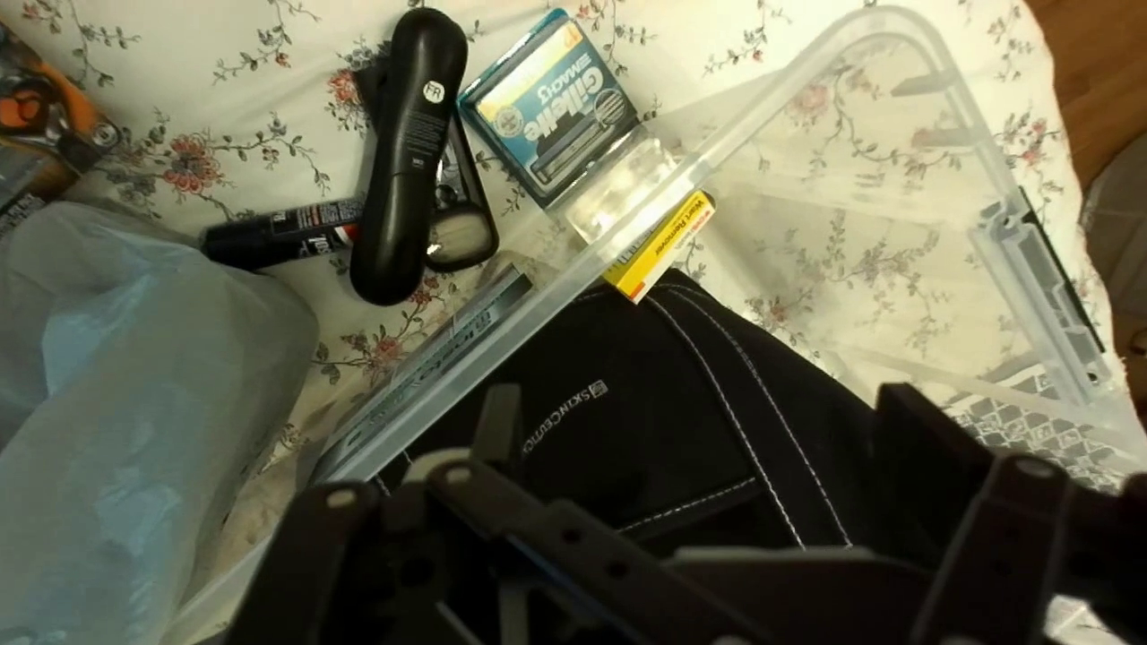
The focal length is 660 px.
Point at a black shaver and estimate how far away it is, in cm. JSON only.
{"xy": [408, 161], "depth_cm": 43.1}
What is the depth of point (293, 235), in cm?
44.8
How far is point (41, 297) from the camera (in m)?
0.398
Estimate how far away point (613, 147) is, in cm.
51.5
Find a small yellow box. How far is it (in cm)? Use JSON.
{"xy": [660, 247], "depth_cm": 46.4}
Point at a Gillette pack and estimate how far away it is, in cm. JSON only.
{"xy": [555, 107], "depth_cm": 45.5}
